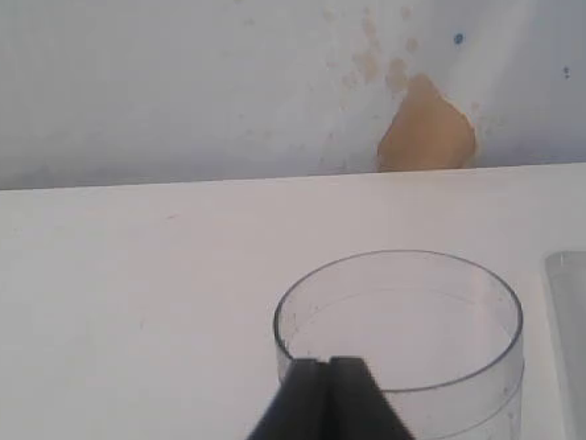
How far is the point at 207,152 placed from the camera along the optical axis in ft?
2.610

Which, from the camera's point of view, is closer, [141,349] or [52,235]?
[141,349]

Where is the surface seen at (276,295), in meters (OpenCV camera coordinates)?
(-0.013, 0.060, 0.514)

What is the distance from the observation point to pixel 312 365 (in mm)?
111

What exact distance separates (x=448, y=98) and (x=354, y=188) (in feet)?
0.479

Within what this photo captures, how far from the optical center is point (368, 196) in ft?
2.215

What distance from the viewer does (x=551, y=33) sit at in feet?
2.197

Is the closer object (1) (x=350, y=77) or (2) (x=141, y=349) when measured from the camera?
(2) (x=141, y=349)

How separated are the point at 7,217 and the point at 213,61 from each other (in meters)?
0.287

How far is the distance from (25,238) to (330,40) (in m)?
0.382

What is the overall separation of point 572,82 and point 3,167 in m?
0.696

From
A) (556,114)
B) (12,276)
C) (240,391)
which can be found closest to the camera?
(240,391)

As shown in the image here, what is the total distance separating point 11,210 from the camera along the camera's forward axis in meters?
0.754

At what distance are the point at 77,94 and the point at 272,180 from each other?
260 millimetres

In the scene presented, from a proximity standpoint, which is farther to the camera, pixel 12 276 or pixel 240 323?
pixel 12 276

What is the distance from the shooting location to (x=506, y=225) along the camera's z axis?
0.577m

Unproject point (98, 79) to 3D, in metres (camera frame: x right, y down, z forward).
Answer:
(-0.229, -0.165, 0.779)

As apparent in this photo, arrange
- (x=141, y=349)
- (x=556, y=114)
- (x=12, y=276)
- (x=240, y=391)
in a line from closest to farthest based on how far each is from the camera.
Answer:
(x=240, y=391) < (x=141, y=349) < (x=12, y=276) < (x=556, y=114)

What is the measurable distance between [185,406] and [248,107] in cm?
43.0

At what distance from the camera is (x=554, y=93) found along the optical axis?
69.2 centimetres

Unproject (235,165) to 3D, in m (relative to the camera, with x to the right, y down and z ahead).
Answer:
(-0.070, -0.066, 0.796)

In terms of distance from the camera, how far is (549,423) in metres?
0.358

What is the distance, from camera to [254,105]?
75.8cm
